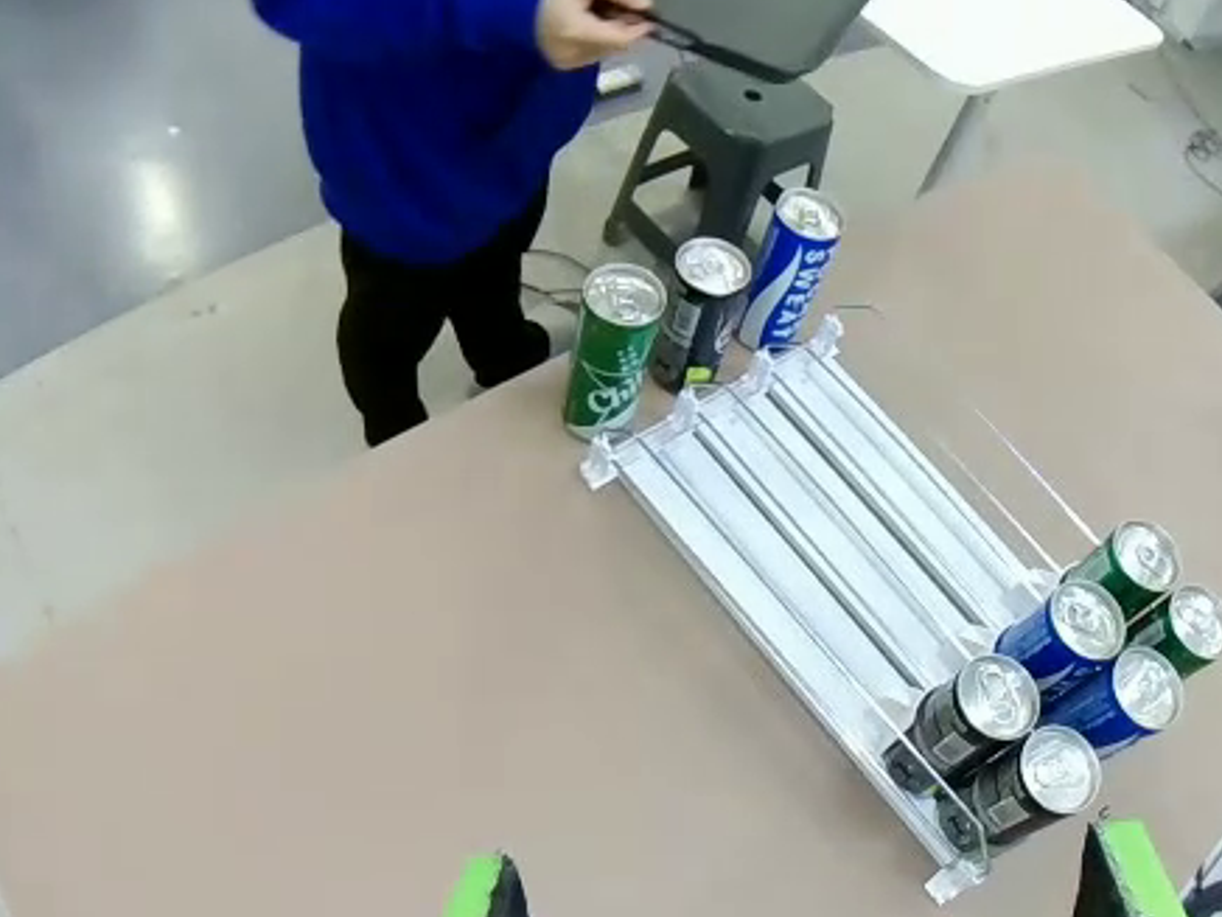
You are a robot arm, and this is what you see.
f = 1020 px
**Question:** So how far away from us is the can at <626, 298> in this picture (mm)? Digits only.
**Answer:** 609

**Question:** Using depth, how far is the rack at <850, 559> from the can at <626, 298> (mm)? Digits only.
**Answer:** 241

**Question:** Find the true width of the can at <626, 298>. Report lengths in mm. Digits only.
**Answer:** 44

